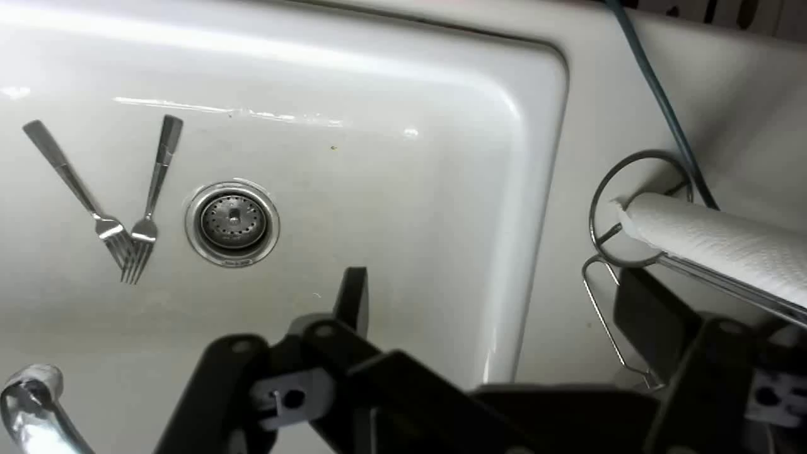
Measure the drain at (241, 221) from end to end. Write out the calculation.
Actual span ≈ 11.4 cm
Edge pixels: (186, 232), (278, 215)
Span in pixels = √((278 − 186)² + (232 − 215)²) = 94 px
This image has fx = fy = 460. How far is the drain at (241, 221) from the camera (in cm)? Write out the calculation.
Distance from the camera = focal length × actual span ÷ span in pixels = 460 × 11.4 ÷ 94 = 55.8 cm
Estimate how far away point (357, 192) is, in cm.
61.4
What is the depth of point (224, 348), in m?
0.105
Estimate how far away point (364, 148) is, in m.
0.597
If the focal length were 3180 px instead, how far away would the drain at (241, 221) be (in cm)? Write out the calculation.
Distance from the camera = focal length × actual span ÷ span in pixels = 3180 × 11.4 ÷ 94 = 385.7 cm
